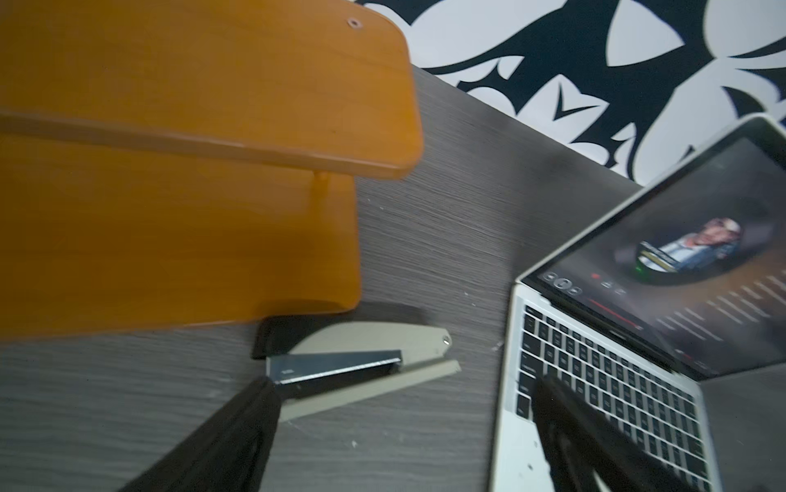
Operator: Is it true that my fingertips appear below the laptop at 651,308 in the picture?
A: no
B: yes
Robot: B
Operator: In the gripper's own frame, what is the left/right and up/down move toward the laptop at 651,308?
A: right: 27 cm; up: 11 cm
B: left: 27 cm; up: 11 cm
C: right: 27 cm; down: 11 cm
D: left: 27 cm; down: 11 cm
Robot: C
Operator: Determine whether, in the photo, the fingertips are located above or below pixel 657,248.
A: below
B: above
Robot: A
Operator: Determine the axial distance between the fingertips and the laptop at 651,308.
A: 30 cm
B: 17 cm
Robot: B
